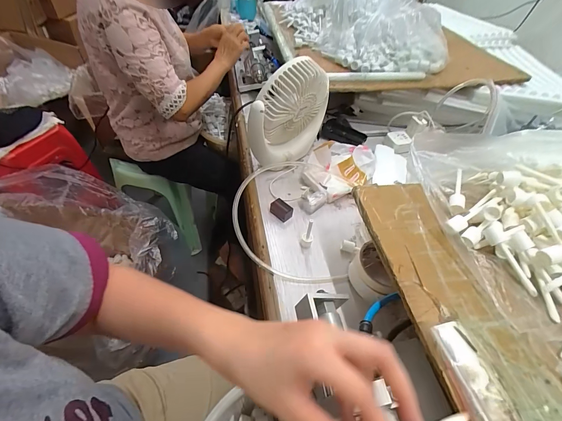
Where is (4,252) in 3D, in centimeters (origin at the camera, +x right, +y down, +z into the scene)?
(-19.9, 3.1, 21.1)

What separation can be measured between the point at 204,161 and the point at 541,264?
863 mm

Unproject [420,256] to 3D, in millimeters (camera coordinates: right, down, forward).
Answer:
(163, 54, 343)

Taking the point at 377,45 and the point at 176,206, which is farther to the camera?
the point at 176,206

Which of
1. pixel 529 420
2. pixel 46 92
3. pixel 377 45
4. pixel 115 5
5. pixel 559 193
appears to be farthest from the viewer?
pixel 46 92

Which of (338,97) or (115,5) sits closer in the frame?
(115,5)

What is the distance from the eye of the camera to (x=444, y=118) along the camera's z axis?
74.4 cm

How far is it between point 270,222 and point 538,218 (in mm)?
381

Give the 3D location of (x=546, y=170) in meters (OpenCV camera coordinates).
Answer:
(0.328, -0.050, 0.363)

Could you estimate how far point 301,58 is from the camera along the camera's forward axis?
514mm

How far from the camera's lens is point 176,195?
42.77 inches

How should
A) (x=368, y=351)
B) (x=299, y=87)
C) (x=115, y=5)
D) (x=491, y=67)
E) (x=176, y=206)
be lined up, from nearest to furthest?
(x=368, y=351), (x=299, y=87), (x=115, y=5), (x=491, y=67), (x=176, y=206)

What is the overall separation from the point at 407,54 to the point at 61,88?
1.746 m

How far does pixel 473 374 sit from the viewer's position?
9.54 inches

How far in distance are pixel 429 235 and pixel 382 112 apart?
57.8cm

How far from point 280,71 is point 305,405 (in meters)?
0.476

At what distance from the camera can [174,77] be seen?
2.302 ft

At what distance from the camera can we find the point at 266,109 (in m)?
0.522

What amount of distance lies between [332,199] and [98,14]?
0.637 meters

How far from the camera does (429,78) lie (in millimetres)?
710

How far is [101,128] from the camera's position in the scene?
1325 mm

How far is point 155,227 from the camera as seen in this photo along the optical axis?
81.2 centimetres

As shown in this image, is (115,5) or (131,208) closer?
(115,5)
